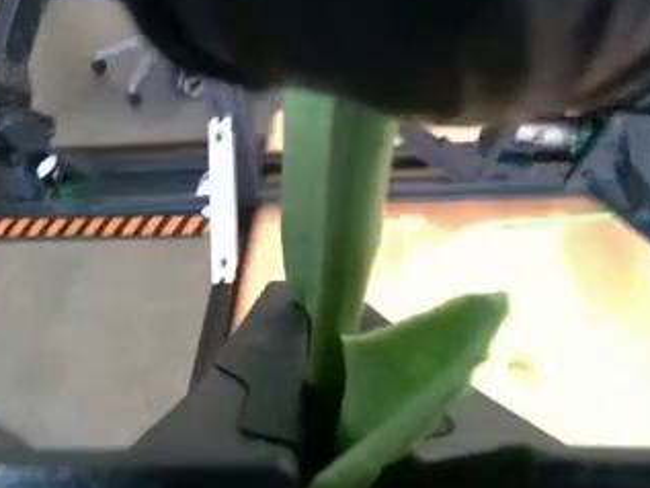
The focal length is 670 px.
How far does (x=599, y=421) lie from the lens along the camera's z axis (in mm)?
492

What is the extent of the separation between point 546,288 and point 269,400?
551 millimetres

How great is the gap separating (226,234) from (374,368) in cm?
56.0

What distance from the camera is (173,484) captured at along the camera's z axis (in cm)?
3.5

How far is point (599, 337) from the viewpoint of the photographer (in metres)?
0.544

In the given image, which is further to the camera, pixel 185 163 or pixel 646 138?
pixel 185 163

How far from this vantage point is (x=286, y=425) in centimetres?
6.3

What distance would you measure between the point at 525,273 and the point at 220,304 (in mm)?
266

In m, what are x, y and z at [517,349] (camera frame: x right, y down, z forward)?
(0.145, 0.080, 0.541)

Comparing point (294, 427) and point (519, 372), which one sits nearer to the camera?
point (294, 427)

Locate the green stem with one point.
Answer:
(329, 208)

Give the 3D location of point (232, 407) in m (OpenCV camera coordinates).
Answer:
(-0.009, 0.016, 0.065)

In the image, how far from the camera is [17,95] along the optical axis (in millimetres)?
655

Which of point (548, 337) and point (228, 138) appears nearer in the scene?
point (548, 337)

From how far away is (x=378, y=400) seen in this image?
0.071 m

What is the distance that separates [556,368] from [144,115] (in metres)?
2.221

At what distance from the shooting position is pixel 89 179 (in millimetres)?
729

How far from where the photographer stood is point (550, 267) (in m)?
0.602
